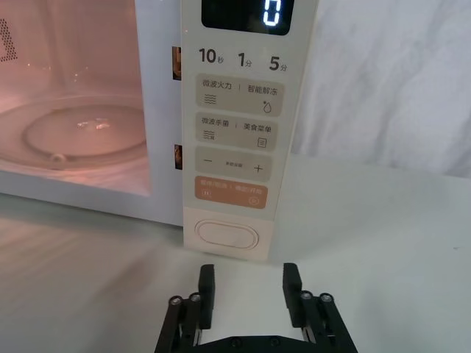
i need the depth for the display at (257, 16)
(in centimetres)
Approx. 16.7cm
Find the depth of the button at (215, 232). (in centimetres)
Approx. 26.3cm
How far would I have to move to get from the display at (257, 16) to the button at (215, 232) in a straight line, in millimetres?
Approx. 174mm
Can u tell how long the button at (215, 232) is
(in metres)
Approx. 0.058m
